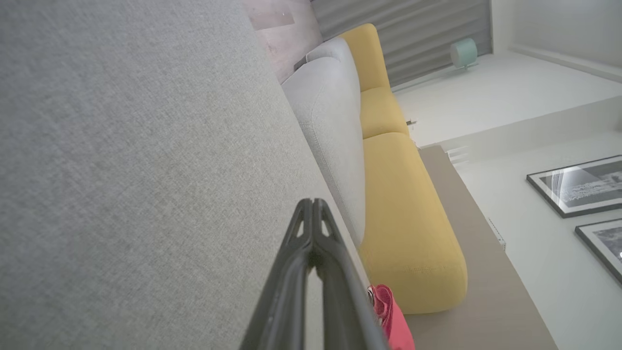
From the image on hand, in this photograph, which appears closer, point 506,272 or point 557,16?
point 506,272

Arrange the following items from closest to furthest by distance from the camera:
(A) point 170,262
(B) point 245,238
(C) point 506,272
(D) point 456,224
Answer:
(A) point 170,262
(B) point 245,238
(C) point 506,272
(D) point 456,224

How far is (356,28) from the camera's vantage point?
2.547 metres

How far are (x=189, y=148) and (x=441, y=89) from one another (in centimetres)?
325.5

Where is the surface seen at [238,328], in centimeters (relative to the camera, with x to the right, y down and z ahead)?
(-5.3, 10.6, 17.4)

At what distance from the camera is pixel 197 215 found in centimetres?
16.2

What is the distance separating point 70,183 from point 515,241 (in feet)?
5.731

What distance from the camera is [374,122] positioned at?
73.12 inches

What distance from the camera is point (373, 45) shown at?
253.1cm

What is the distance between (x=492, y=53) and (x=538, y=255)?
10.152 feet

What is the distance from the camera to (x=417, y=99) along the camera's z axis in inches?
110.30

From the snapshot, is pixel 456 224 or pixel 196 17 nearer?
pixel 196 17

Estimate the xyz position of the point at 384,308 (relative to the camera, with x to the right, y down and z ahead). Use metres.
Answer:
(0.163, 0.273, 0.520)

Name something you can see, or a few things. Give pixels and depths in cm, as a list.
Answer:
- garment (391, 316): 50.0 cm

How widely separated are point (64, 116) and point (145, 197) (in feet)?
0.172

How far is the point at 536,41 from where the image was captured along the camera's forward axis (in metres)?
2.538

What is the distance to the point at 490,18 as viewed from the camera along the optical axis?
285.2cm

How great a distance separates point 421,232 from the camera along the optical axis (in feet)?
3.005
